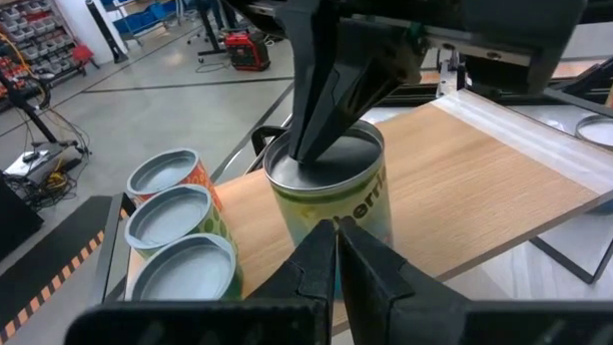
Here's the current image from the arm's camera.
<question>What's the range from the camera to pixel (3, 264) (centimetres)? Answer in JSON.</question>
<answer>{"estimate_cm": 192.4}</answer>
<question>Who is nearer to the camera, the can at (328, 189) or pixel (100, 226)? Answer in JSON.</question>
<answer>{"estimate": "can at (328, 189)"}</answer>
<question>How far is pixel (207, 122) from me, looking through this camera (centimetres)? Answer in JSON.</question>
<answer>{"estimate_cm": 290.5}</answer>
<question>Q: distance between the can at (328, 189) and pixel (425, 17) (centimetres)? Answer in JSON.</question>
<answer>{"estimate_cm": 8.9}</answer>
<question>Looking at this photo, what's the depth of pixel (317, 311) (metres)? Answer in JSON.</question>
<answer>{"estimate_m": 0.036}</answer>
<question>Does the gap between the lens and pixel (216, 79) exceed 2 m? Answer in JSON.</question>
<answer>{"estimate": true}</answer>
